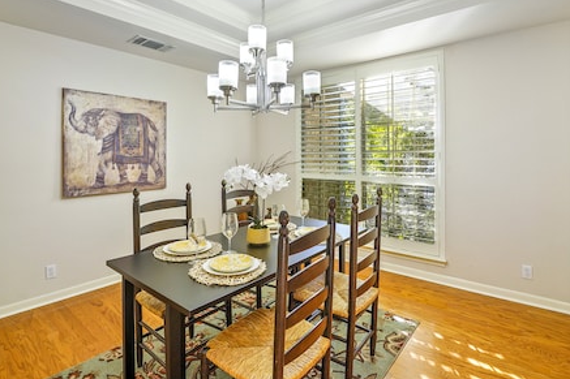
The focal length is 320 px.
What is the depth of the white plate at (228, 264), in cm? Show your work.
Edge pixels: (202, 264), (260, 264)
True size ~ 27.8 cm
Size in pixels = 260 - 202 = 58 px
Distance = focal length * true size / size in pixels = 320 * 27.8 / 58 = 153.4 cm
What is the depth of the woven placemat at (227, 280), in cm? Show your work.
Edge pixels: (188, 271), (264, 272)
True size ~ 35.3 cm
Size in pixels = sqrt((264 - 188)**2 + (272 - 271)**2) = 76 px
Distance = focal length * true size / size in pixels = 320 * 35.3 / 76 = 148.6 cm
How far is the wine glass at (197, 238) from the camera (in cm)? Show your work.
Edge pixels: (196, 217), (198, 255)
True size ~ 21.1 cm
Size in pixels = sqrt((198 - 196)**2 + (255 - 217)**2) = 38 px
Distance = focal length * true size / size in pixels = 320 * 21.1 / 38 = 177.7 cm
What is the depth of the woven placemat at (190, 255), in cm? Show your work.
Edge pixels: (152, 253), (222, 249)
True size ~ 39.2 cm
Size in pixels = sqrt((222 - 152)**2 + (253 - 249)**2) = 70 px
Distance = focal length * true size / size in pixels = 320 * 39.2 / 70 = 179.2 cm
